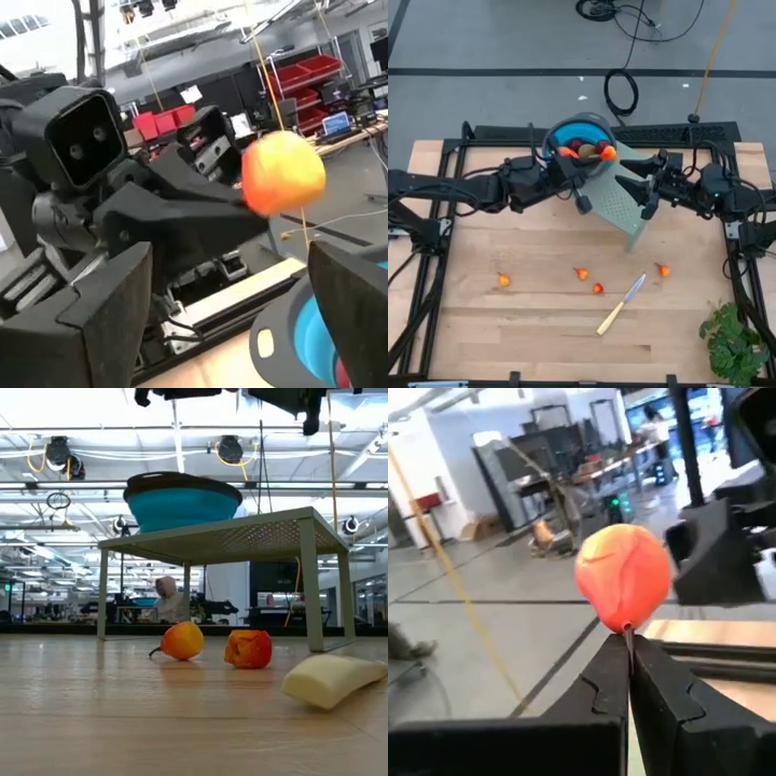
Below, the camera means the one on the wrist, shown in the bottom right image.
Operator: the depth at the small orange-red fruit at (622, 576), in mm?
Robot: 104 mm
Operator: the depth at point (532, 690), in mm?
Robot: 2188 mm
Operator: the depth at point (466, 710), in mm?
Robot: 2203 mm
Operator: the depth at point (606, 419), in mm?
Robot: 5337 mm
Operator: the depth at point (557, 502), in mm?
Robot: 4880 mm
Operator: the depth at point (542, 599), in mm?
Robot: 3473 mm
